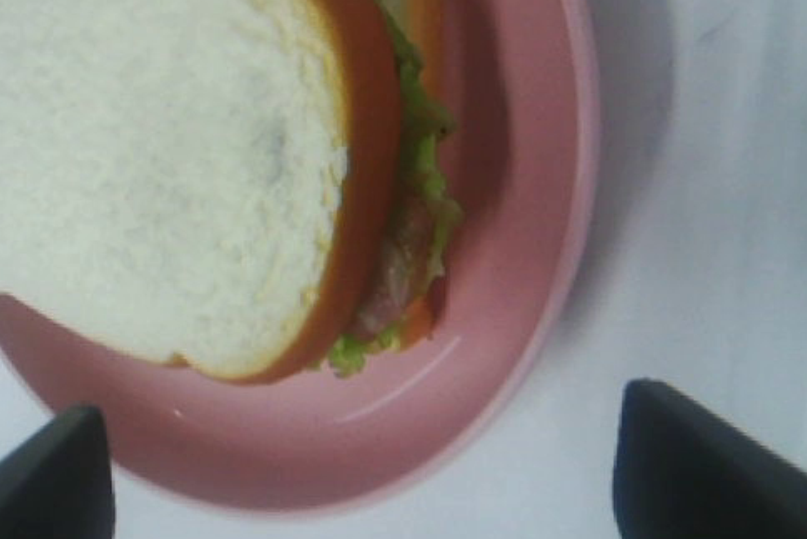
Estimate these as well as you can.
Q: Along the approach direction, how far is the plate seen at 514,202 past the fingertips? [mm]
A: 85
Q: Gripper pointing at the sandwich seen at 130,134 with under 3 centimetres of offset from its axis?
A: No.
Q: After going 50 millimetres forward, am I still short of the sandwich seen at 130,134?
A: Yes.
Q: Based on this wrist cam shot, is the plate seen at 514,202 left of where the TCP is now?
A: No.
